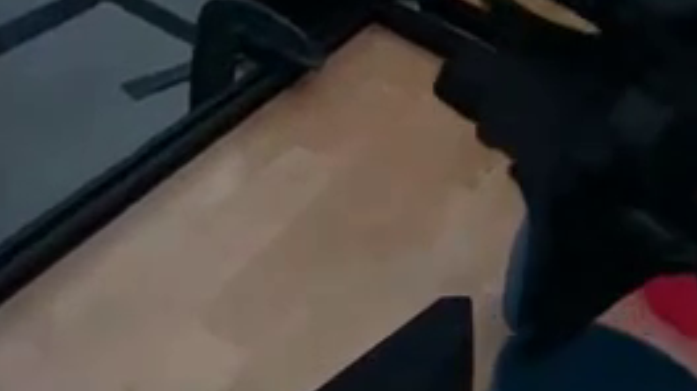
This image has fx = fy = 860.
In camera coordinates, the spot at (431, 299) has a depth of 57.3 centimetres.
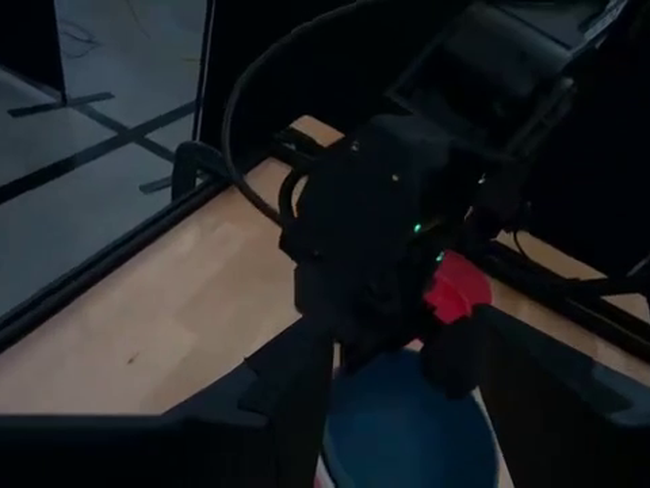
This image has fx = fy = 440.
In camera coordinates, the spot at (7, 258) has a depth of 142.2 centimetres.
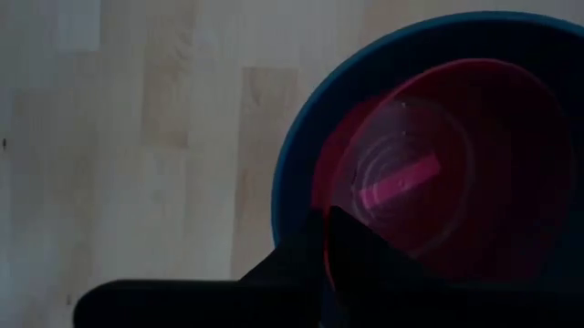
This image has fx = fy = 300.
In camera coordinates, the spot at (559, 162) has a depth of 13.2 centimetres.
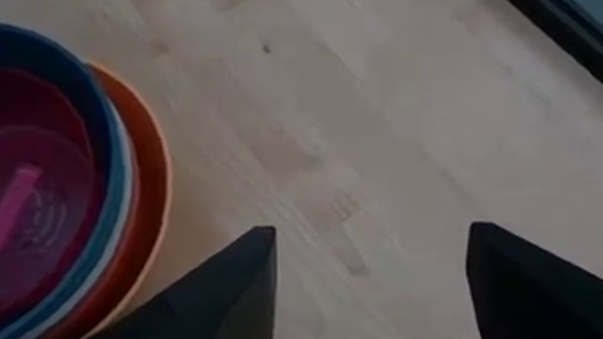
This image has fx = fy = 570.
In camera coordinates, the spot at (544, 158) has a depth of 35.4 centimetres.
